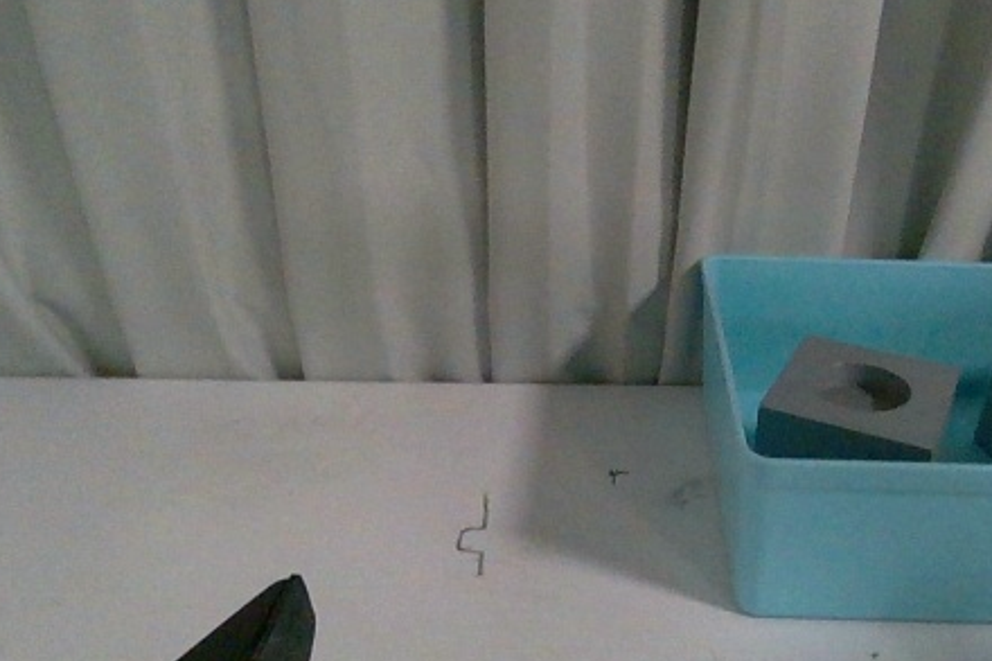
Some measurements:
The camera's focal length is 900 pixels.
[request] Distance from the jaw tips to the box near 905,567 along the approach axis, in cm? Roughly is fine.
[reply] About 26 cm, forward only.
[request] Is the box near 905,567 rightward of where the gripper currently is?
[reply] yes
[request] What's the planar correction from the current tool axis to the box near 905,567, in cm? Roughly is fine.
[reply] Go 15 cm to the right and 22 cm down.
